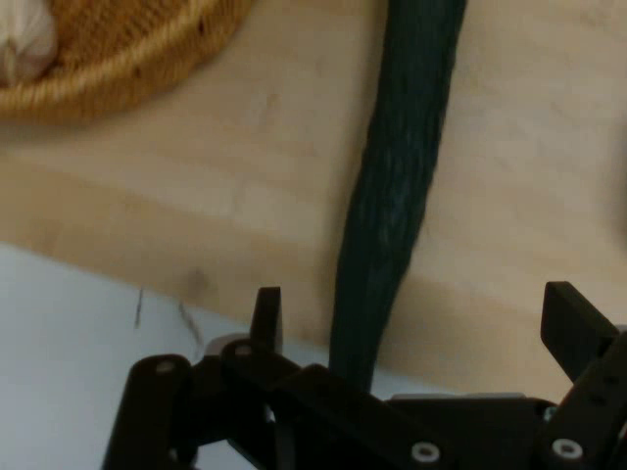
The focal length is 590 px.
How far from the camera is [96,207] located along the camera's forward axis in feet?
1.029

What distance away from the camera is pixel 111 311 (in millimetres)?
314

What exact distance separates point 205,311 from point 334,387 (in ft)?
0.655

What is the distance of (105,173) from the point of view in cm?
31.6

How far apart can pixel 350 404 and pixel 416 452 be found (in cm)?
1.8

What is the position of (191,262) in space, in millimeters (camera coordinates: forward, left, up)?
(303, 63, -15)

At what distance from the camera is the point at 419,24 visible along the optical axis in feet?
0.898

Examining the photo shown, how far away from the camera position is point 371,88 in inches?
12.02

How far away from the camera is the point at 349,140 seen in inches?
11.92

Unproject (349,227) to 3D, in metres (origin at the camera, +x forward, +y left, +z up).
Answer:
(0.279, -0.017, 0.003)

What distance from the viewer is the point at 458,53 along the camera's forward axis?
0.302 meters

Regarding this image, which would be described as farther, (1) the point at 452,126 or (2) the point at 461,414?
(1) the point at 452,126

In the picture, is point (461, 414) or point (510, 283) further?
point (510, 283)

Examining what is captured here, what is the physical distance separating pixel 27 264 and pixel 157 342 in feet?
0.272

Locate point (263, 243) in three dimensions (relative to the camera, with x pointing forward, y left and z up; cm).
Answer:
(30.0, 2.6, -0.5)

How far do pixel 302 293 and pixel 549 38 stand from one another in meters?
0.177

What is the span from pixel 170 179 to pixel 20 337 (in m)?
0.117

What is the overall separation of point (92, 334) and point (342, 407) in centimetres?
24.1

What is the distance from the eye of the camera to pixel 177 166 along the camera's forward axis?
31.1 cm

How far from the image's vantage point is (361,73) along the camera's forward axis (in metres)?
0.307
